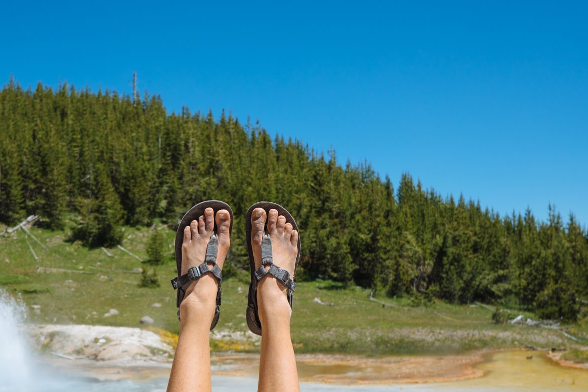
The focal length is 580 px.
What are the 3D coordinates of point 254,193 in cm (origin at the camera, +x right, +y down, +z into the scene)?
(-310, -17, 4563)

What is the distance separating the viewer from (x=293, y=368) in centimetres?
281

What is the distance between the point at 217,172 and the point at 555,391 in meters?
43.3

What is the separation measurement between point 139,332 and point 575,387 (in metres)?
10.6

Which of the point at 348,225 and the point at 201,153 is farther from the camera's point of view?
the point at 201,153

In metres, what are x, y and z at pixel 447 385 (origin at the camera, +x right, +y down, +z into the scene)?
(3.24, 4.05, 12.71)

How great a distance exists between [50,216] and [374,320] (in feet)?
89.8

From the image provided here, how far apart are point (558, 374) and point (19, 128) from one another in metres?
50.1

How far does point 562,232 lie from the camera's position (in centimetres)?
4680

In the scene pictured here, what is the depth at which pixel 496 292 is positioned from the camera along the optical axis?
123 feet

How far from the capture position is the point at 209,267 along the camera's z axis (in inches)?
144

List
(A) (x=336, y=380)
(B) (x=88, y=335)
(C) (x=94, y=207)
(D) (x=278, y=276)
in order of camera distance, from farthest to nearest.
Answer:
(C) (x=94, y=207) > (B) (x=88, y=335) > (A) (x=336, y=380) > (D) (x=278, y=276)

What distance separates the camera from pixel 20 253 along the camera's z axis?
34456 mm

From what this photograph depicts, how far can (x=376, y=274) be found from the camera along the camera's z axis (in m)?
37.6

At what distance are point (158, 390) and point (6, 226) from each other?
33.3m

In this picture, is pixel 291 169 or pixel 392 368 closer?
pixel 392 368

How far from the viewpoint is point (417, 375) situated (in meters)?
13.9

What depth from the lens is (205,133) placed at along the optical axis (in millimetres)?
62375

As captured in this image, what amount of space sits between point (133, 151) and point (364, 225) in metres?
23.7

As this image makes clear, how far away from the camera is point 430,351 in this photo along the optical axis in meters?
18.0

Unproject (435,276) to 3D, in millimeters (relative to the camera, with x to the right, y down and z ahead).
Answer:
(8556, 5001, 36976)

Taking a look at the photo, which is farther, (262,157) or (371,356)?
(262,157)

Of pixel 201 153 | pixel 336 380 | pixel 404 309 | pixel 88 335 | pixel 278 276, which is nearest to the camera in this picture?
pixel 278 276
